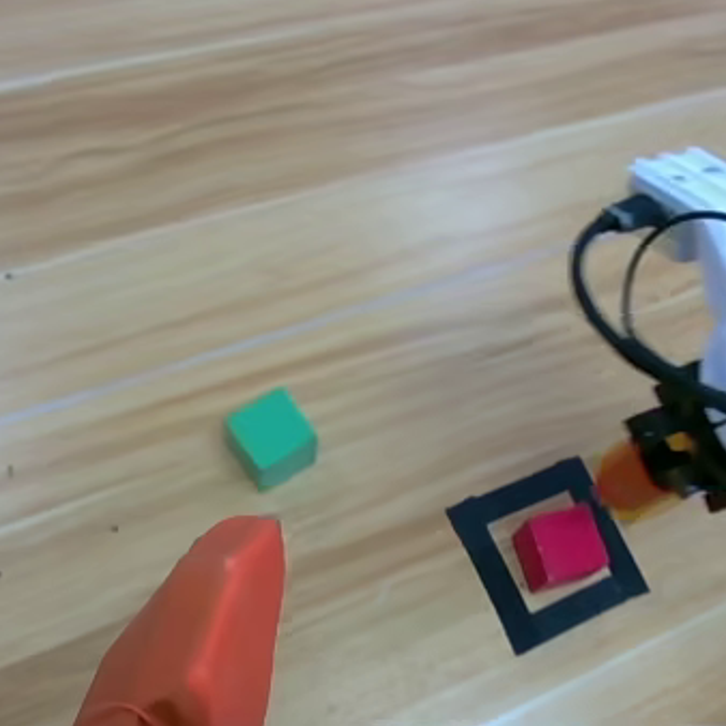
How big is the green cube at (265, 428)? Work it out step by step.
Physical span ≈ 4.8 cm
Endpoints: (250, 404), (294, 473)
Span in the image = √((294 - 250)² + (473 - 404)²) = 82 px
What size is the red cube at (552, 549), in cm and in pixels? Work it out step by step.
Physical span ≈ 5.3 cm
Endpoints: (519, 560), (601, 533)
Span in the image = √((601 - 519)² + (560 - 533)²) = 86 px
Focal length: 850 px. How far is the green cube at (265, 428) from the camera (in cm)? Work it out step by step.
Distance from the camera = focal length · physical span / span in the image = 850 · 4.8 / 82 = 49.8 cm
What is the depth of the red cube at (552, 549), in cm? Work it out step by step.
Distance from the camera = focal length · physical span / span in the image = 850 · 5.3 / 86 = 52.4 cm
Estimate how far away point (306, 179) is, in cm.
61.1
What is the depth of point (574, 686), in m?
0.519
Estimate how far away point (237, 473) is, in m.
0.525
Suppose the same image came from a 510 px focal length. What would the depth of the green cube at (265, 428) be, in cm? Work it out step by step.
Distance from the camera = focal length · physical span / span in the image = 510 · 4.8 / 82 = 29.9 cm
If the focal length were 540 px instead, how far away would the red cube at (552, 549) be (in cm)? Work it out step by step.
Distance from the camera = focal length · physical span / span in the image = 540 · 5.3 / 86 = 33.3 cm
